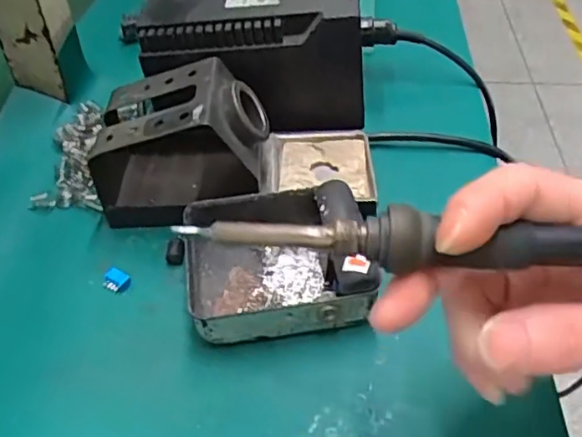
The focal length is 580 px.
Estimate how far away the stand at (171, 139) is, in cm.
34.2
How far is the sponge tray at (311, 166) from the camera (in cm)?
36.1
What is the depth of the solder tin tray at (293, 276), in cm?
30.3
